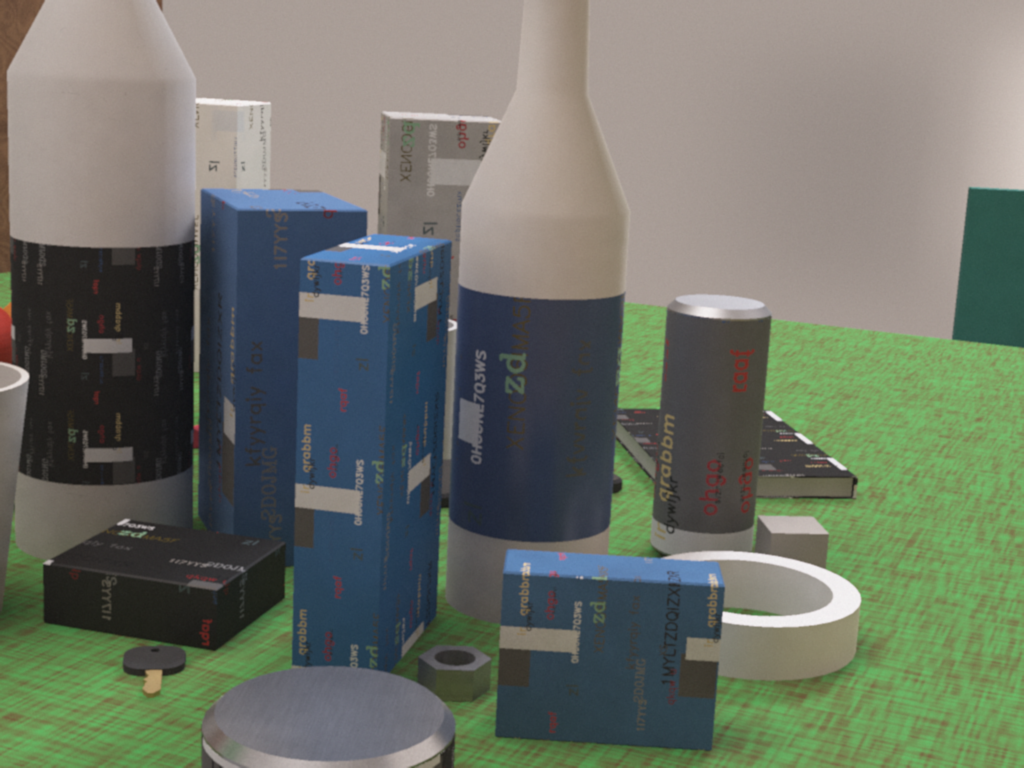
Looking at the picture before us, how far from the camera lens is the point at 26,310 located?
2.468ft

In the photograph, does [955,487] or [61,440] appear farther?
[955,487]

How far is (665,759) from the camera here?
23.20 inches

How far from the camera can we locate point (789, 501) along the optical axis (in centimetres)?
93.8

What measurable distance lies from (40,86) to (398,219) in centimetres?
32.1

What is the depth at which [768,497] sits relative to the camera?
94.2 cm

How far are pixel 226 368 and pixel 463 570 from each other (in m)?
0.155

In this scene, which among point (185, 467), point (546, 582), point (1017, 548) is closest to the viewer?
point (546, 582)

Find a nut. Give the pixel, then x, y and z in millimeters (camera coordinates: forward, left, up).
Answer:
(455, 673), at (628, 22, -115)

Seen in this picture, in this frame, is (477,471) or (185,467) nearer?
(477,471)

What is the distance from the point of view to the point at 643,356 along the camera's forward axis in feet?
4.453

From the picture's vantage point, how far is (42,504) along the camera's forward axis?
76.7 cm

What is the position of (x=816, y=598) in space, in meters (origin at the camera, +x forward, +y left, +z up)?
(0.729, -0.140, -0.099)

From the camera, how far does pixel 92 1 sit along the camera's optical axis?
0.730 metres

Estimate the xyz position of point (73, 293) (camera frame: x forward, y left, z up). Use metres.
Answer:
(0.740, 0.205, 0.042)

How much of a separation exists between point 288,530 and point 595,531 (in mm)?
157

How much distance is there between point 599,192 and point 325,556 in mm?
197

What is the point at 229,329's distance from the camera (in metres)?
0.758
